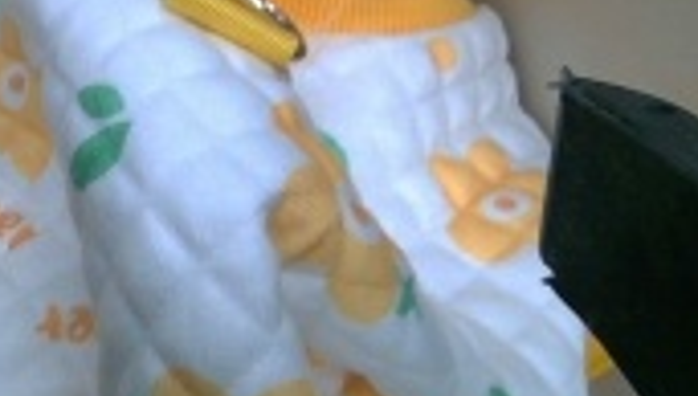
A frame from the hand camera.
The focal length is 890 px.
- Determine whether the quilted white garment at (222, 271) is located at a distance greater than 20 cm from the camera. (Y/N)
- N
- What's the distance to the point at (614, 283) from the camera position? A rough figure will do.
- 10 cm, roughly.
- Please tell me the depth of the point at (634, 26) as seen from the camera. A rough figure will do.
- Roughly 16 cm from the viewpoint.
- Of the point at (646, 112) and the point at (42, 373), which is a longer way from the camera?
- The point at (42, 373) is more distant.
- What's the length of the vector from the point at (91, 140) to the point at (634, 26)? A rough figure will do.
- 10 cm
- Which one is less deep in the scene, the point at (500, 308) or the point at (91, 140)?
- The point at (91, 140) is nearer the lens.
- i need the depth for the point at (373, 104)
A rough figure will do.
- It's 16 cm away.
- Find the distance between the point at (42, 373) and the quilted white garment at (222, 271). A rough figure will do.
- Around 6 cm, point to point.
